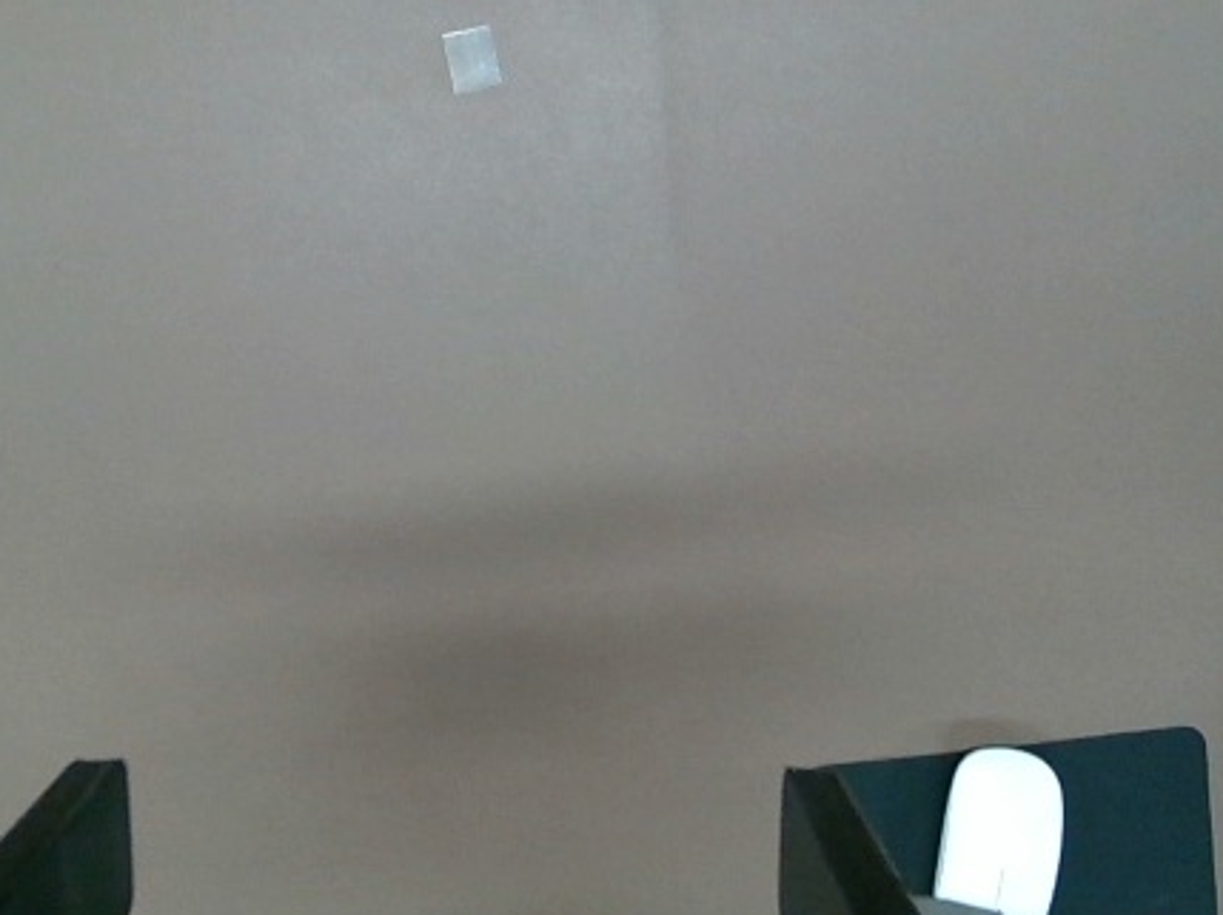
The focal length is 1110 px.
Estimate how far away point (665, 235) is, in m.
0.553
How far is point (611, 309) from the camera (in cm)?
55.8
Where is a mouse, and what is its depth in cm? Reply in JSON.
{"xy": [1004, 819], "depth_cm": 56.1}
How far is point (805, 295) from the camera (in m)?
0.554
